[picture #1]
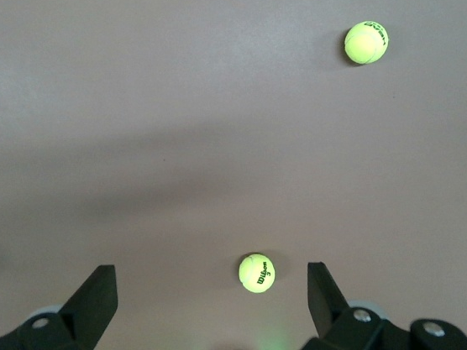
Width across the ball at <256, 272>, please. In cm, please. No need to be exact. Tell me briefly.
I'd estimate 7 centimeters.
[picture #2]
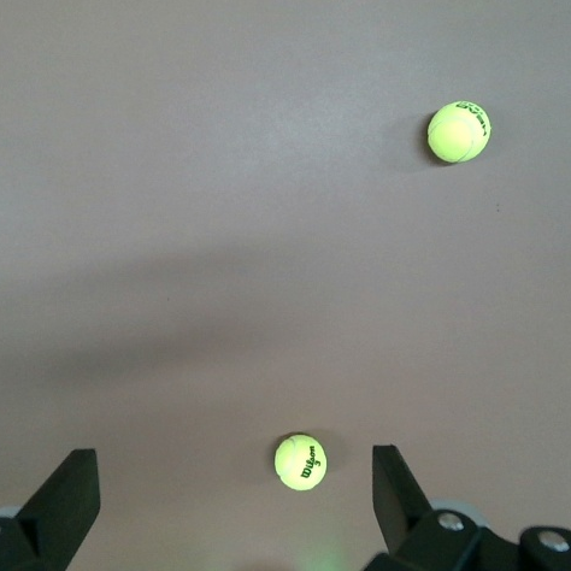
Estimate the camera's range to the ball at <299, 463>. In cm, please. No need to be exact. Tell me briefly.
Looks like 59 centimeters.
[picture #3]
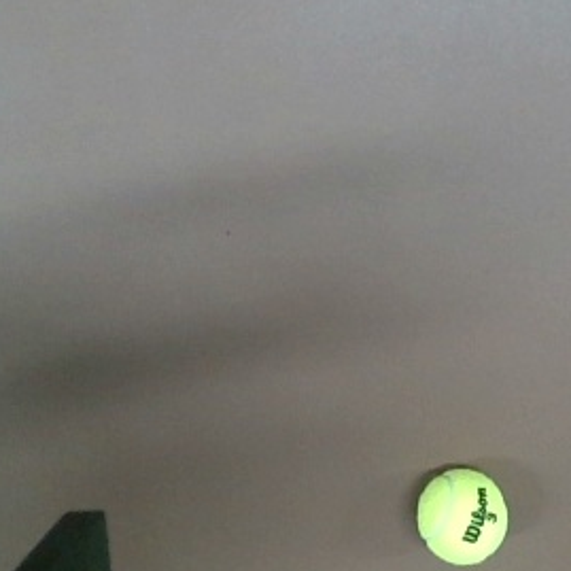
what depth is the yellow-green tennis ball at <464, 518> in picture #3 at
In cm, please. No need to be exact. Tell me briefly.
Maybe 59 centimeters.
